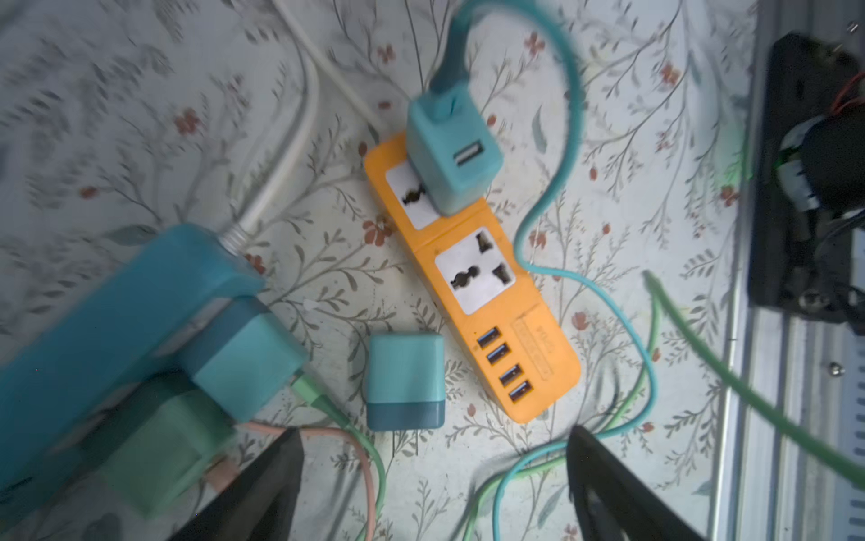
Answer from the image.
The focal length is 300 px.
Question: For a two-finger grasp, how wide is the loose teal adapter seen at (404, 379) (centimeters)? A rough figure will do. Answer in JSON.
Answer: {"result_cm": 4}

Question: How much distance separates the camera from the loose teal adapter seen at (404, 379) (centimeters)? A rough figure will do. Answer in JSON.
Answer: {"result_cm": 15}

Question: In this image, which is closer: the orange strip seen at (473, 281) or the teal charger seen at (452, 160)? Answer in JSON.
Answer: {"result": "teal charger"}

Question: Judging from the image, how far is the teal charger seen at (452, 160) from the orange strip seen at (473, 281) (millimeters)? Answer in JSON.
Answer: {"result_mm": 64}

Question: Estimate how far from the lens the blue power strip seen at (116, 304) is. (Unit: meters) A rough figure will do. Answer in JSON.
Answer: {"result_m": 0.12}

